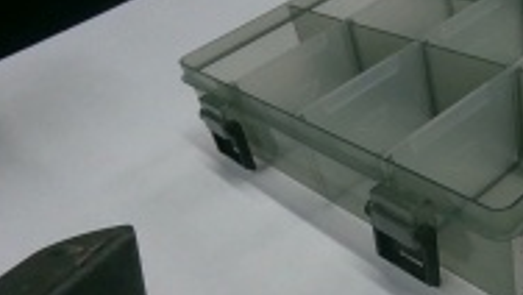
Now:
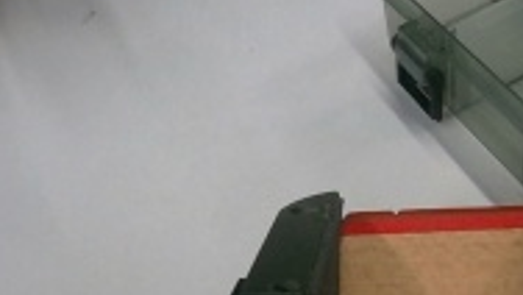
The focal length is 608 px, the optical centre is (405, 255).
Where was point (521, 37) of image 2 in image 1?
[309, 89]
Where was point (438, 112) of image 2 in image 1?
[249, 162]
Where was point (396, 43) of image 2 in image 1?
[202, 114]
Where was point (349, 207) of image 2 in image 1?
[176, 250]
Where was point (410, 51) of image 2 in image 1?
[210, 114]
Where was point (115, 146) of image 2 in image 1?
out of view
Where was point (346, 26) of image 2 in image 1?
[183, 128]
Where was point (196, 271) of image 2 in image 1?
out of view
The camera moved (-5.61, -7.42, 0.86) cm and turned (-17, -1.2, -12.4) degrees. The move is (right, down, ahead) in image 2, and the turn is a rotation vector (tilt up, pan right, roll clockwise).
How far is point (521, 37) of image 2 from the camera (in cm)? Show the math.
In image 1: (309, 89)
Lens distortion: small
Without the rotation = (309, 89) rotated by (17, 1.2, 12.4) degrees = (374, -146)
Shift in y = -146 - 37 = -183 px
Pixels from centre = -146 - 255 = -401 px
Depth = (focal length * move down - pixels from centre * move ahead) / shift = (608 * (-7.42) - (-401) * 0.86) / (-183) = (-4511.36 - (-344.86)) / (-183) = -4166.5 / (-183) = 22.8 cm
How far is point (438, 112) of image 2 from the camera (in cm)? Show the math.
In image 1: (249, 162)
Lens distortion: small
Without the rotation = (249, 162) rotated by (17, 1.2, 12.4) degrees = (294, -70)
Shift in y = -70 - 112 = -182 px
Pixels from centre = -70 - 255 = -325 px
Depth = (focal length * move down - pixels from centre * move ahead) / shift = (608 * (-7.42) - (-325) * 0.86) / (-182) = (-4511.36 - (-279.5)) / (-182) = -4231.86 / (-182) = 23.3 cm
